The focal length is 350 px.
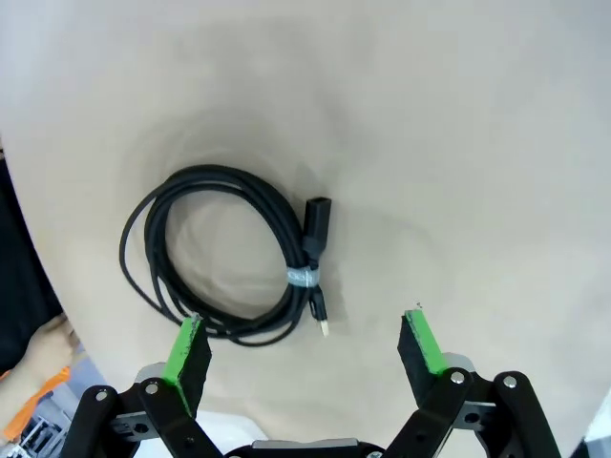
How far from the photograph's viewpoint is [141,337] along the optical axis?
318mm

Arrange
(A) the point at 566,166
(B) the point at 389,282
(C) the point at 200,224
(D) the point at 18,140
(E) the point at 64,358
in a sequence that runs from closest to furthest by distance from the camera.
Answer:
(A) the point at 566,166 → (B) the point at 389,282 → (C) the point at 200,224 → (D) the point at 18,140 → (E) the point at 64,358

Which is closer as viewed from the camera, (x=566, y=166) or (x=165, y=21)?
(x=566, y=166)

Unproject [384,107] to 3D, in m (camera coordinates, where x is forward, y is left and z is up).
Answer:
(0.175, -0.043, 0.069)

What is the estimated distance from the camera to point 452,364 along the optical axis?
0.337ft

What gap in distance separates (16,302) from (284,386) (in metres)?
0.449

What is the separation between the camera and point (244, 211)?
0.734ft

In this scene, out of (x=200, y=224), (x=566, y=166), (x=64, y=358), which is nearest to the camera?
(x=566, y=166)

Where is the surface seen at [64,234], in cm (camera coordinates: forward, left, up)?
(29.1, 24.1, 0.1)

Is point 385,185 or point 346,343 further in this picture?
point 346,343

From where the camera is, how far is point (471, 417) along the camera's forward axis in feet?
0.298

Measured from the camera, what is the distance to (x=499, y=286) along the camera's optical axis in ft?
0.649

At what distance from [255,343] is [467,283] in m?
0.168

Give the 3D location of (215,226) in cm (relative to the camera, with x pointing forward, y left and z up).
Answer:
(23.5, 6.2, 0.6)

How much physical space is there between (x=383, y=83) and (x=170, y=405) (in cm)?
17.4

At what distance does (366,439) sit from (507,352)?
0.541ft

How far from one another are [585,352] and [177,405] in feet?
0.936

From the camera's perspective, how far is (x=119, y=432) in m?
0.082

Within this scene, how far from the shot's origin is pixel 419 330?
121 millimetres

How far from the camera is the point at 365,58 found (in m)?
0.167

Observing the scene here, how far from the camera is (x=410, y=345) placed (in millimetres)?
124

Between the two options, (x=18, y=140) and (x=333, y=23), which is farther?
(x=18, y=140)

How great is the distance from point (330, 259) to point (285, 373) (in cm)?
12.2
